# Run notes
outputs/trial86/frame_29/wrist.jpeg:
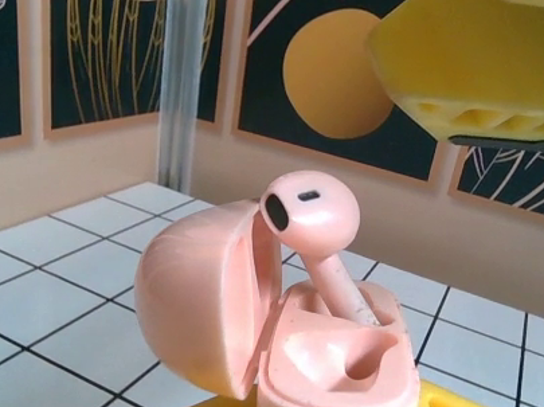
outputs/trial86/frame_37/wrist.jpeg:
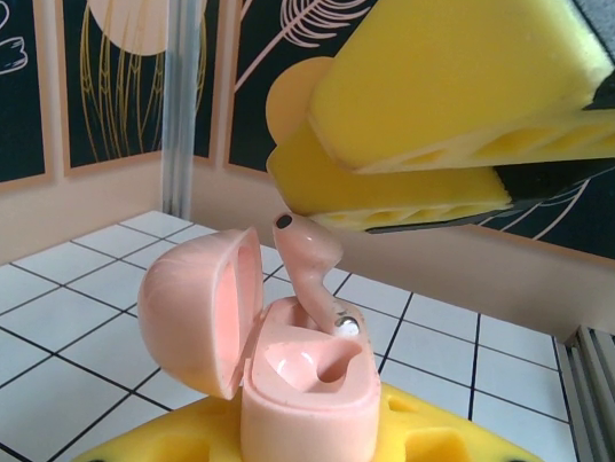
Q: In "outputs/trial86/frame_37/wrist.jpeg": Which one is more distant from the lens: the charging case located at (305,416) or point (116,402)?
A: Point (116,402).
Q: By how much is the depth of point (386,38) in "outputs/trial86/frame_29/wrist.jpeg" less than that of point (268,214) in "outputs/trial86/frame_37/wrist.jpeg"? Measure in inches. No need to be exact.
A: 29 inches.
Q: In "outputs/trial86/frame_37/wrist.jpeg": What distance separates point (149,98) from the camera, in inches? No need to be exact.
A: 30 inches.
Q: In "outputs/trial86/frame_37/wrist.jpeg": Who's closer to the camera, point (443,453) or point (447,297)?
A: Point (443,453).
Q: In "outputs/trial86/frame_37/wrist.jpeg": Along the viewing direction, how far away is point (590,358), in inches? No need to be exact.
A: 24 inches.
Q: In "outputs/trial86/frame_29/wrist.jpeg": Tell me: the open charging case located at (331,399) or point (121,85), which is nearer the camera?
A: The open charging case located at (331,399).
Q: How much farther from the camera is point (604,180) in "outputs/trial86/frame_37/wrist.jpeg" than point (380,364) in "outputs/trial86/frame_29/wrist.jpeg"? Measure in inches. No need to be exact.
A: 22 inches.
